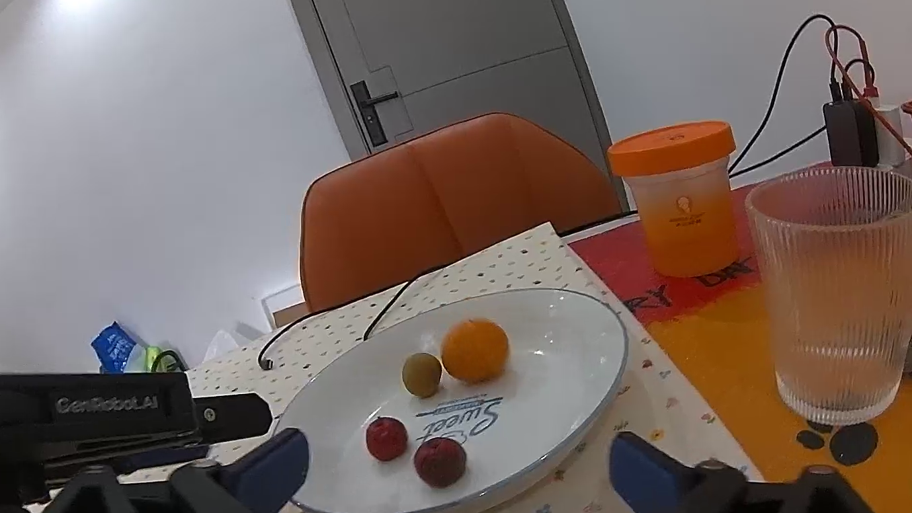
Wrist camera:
**Question:** Estimate the orange's real width, not how big it looks in the image. Reply in plain English.
**Answer:** 4.2 cm wide.

**Question:** How wide do my fingers need to spread to hold the dark red fruit at (440, 460)? Reply in plain English.
**Answer:** It's about 2.6 cm across.

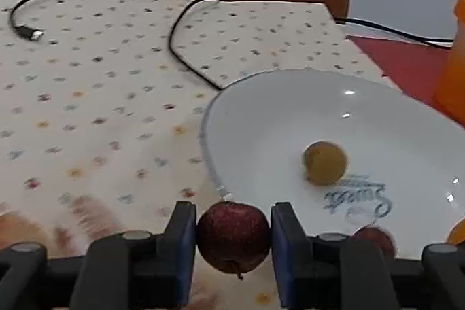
**Question:** Estimate the yellow-green fruit at (326, 163)'s real width, not how big it looks in the image. Reply in plain English.
**Answer:** 2.7 cm wide.

